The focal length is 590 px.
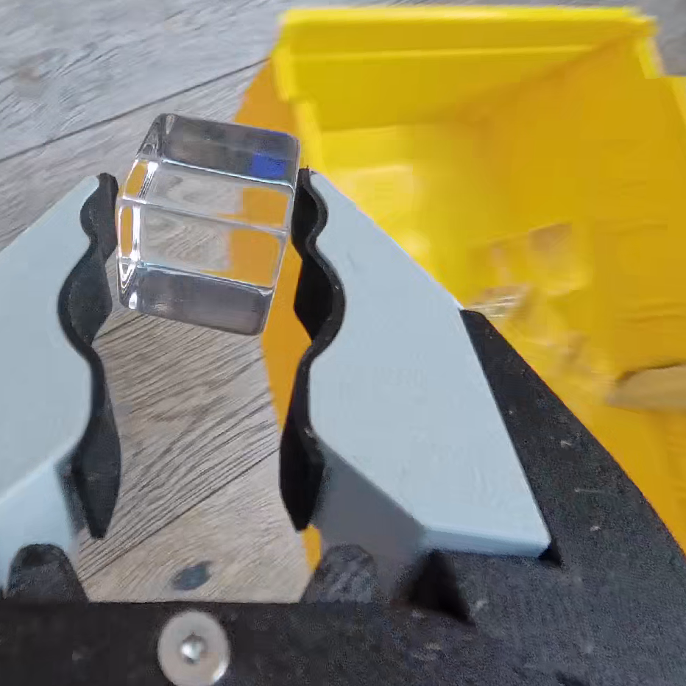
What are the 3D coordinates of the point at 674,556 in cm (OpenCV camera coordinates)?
(3.2, 2.1, 7.6)

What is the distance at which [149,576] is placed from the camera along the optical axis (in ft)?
1.641

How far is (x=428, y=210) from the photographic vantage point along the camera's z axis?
36.1 centimetres

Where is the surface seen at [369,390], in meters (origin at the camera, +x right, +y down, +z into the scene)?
(0.002, 0.006, 0.085)

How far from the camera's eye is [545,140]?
0.365 meters

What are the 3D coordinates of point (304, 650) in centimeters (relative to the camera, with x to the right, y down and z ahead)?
(-0.4, 2.5, 5.6)

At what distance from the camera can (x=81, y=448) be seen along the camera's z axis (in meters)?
0.069

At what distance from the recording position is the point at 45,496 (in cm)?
6.5

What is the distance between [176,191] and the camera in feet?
0.401

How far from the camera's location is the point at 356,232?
11.4cm

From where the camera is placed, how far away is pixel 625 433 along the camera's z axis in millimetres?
376

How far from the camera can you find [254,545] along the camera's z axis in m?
0.552
